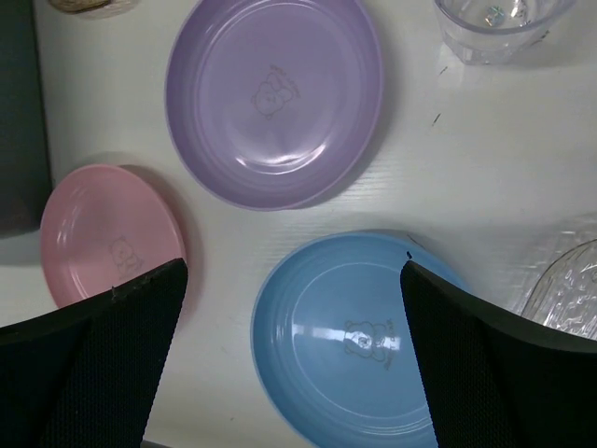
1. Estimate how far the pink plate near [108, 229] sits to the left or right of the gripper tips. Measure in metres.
left by 0.217 metres
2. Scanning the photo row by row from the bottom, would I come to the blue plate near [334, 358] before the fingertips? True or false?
true
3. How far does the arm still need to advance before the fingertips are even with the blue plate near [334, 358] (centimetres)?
3.5 centimetres
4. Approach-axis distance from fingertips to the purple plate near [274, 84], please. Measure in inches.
8.6 inches
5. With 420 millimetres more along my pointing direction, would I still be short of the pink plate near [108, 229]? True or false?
false
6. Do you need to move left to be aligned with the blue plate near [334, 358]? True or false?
false
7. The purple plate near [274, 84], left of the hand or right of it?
left
